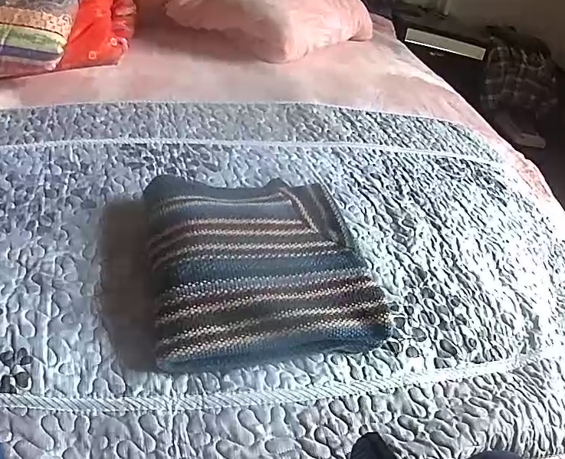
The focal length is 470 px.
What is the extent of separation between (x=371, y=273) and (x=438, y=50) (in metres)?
1.799

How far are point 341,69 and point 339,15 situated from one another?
187mm

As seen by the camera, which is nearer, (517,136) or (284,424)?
(284,424)

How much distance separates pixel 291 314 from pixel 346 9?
1.127 m

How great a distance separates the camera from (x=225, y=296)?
501 millimetres

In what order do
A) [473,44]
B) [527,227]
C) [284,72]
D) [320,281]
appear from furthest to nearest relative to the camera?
1. [473,44]
2. [284,72]
3. [527,227]
4. [320,281]

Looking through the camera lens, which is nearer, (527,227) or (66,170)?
(66,170)

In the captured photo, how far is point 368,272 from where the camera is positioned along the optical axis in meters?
0.572

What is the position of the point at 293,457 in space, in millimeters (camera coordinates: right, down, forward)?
(18, 228, 440)

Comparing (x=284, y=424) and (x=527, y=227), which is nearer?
(x=284, y=424)

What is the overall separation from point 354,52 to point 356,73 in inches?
7.14

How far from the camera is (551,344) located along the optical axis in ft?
2.093

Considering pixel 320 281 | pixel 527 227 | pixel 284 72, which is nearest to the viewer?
pixel 320 281

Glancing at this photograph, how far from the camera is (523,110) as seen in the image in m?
2.354

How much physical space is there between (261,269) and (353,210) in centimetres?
27.8

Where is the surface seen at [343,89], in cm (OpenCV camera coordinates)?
(16.3, -35.1, 114.3)

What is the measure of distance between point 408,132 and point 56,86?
781 millimetres

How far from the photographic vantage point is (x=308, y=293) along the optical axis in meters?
0.532

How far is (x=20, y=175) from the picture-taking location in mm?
680

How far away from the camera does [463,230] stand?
2.605 ft

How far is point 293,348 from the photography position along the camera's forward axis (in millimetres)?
513

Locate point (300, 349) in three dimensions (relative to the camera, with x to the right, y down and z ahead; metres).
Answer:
(0.022, 0.133, 0.516)

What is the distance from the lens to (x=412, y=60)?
1511 mm
